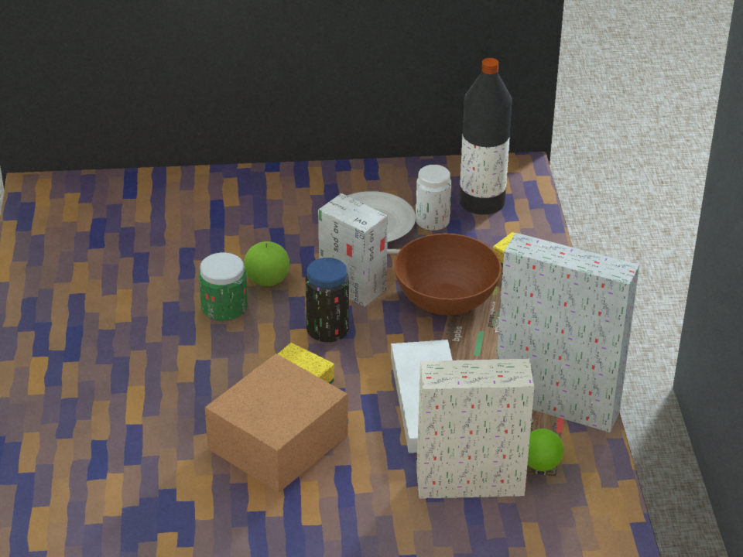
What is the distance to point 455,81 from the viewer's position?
3281 millimetres

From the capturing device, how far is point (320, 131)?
3.327m

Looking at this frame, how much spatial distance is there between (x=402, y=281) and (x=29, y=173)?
819 mm

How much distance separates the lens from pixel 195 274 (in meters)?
3.084

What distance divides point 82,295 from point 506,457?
0.881 m

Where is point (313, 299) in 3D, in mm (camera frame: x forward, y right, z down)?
(2881, -98, 36)

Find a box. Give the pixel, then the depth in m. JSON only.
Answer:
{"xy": [356, 244], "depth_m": 2.941}

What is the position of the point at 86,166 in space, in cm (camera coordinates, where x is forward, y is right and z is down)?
(333.5, -56.1, -22.0)

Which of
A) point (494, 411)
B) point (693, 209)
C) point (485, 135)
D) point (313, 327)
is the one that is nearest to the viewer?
point (494, 411)

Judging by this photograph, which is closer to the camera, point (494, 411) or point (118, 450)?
point (494, 411)

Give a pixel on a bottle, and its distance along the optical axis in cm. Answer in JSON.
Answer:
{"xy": [485, 142], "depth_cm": 313.0}

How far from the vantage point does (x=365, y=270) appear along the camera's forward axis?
2964 millimetres

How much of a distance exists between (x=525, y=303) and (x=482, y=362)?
0.570 feet

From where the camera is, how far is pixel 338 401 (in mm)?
2686

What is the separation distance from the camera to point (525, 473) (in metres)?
2.620

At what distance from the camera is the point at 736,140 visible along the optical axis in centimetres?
326.8

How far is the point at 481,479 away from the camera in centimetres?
262.5

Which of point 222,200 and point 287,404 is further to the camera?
point 222,200

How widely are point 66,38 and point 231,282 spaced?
1.971ft
